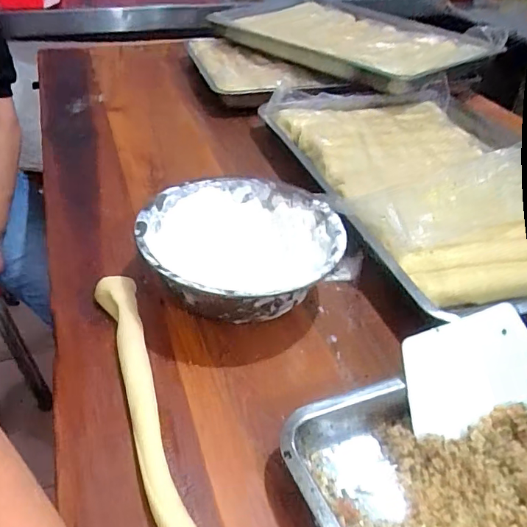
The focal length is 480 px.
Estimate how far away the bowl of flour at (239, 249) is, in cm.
55.1
